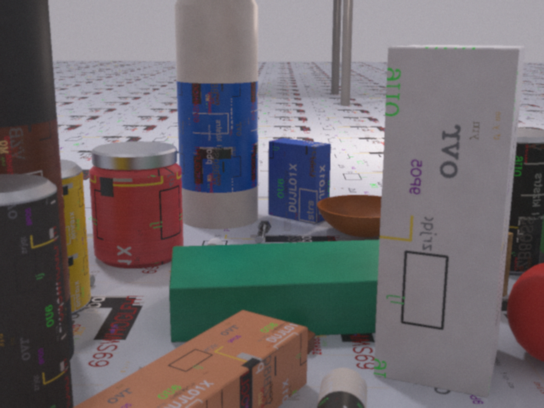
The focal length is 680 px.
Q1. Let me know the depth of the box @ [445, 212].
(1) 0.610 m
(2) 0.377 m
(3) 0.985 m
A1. 2

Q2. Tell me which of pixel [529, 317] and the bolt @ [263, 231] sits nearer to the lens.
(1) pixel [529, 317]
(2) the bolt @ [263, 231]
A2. 1

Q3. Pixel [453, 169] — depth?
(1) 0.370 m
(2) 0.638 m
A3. 1

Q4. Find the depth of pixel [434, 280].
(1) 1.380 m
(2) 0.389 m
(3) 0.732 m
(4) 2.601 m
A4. 2

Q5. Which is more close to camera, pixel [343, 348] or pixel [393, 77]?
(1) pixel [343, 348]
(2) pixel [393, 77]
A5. 2

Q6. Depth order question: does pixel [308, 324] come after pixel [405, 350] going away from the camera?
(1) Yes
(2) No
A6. 1

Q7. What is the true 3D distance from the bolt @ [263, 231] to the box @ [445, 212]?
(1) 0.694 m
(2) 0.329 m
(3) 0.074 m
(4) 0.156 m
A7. 2

